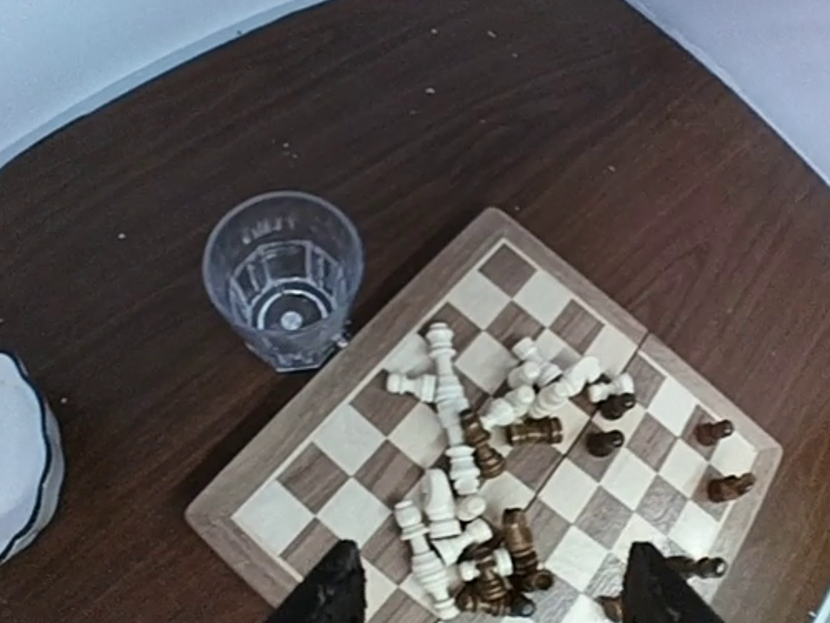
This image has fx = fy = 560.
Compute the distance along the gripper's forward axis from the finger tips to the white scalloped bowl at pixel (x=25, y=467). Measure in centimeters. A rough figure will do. 11
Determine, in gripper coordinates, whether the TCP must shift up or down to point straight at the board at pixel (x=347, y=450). down
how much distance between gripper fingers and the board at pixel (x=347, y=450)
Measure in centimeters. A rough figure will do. 23
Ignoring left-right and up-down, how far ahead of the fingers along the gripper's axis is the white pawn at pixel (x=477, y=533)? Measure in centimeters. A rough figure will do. 14
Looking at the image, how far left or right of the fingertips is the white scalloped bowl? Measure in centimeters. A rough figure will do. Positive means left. 28
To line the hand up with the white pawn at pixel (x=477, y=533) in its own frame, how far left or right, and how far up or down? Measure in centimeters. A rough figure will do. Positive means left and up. (1, -16)
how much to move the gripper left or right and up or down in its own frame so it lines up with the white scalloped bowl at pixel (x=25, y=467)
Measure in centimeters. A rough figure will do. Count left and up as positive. (28, -12)
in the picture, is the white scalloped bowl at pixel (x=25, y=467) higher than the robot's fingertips yes
